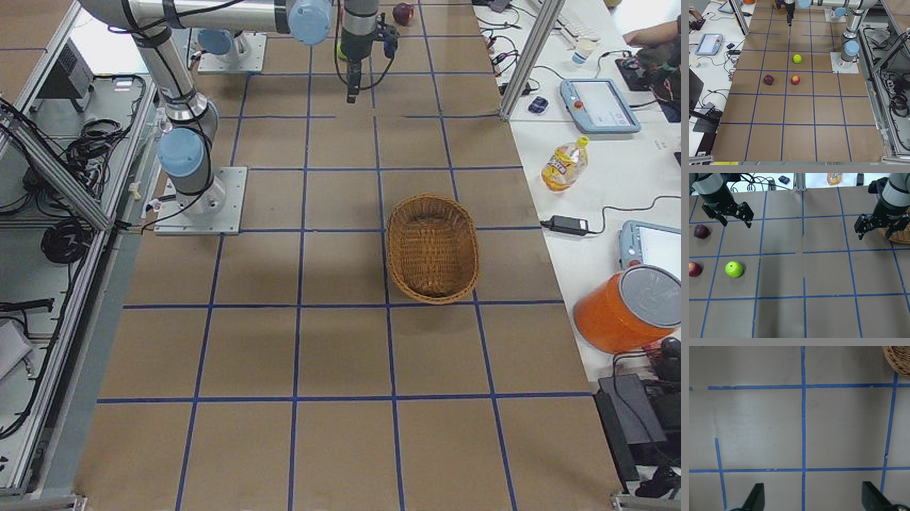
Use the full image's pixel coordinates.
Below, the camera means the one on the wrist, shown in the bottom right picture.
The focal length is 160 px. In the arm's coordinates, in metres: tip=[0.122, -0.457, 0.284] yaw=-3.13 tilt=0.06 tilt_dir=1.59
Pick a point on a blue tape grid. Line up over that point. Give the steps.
Blue tape grid: at (803, 428)
Going straight down, the gripper lands at: (804, 431)
Offset right in the picture ≈ -0.003 m
Offset up in the picture ≈ 0.008 m
Picture right, in the arm's axes = (cos(yaw), sin(yaw)) = (cos(-3.13), sin(-3.13)) = (-1.000, -0.012)
Picture up, in the arm's axes = (-sin(yaw), cos(yaw)) = (0.012, -1.000)
Move = offset right × picture right + offset up × picture up = -0.003 × (-1.000, -0.012) + 0.008 × (0.012, -1.000) = (0.003, -0.008) m
New position = tip + move = (0.122, -0.457) + (0.003, -0.008) = (0.125, -0.465) m
Length of the move = √(0.003² + (-0.008)²) = 0.009 m
Lined up before moving (within 0.02 m)? 0.009 < 0.02, so yes
